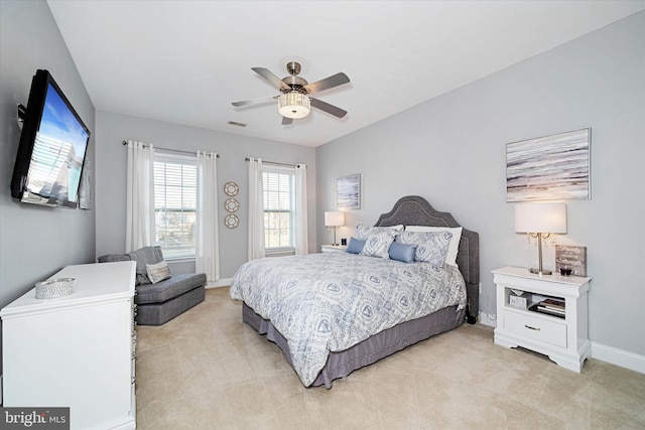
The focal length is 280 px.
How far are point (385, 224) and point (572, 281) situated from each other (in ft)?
7.92

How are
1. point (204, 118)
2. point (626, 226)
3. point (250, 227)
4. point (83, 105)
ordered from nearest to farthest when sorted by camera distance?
point (626, 226)
point (83, 105)
point (204, 118)
point (250, 227)

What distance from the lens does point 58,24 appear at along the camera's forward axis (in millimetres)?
2393

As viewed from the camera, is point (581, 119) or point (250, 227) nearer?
point (581, 119)

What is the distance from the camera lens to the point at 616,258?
2463 millimetres

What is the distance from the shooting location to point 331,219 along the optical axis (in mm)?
5410

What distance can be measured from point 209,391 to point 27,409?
3.31 feet

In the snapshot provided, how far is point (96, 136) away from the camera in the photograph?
426 centimetres

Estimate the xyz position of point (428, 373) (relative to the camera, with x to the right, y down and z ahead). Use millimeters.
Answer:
(869, 1294, 2309)

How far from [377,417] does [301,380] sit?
0.57 metres

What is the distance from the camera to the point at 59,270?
2.35 meters

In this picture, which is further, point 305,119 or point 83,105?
point 305,119

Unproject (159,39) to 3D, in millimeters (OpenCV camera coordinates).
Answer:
(-1501, -1617, 2604)

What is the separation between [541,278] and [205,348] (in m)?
3.24

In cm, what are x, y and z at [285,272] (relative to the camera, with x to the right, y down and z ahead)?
(-36, 57, 280)

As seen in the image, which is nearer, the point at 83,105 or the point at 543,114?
the point at 543,114

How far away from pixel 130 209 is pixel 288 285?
133 inches

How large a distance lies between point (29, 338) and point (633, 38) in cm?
461

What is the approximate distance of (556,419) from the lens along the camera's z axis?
1.77m

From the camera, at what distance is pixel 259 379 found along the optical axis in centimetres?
225

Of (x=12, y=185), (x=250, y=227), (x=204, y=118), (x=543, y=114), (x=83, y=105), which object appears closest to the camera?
(x=12, y=185)

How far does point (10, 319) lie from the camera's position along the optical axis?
1.32 metres

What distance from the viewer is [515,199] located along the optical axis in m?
3.09
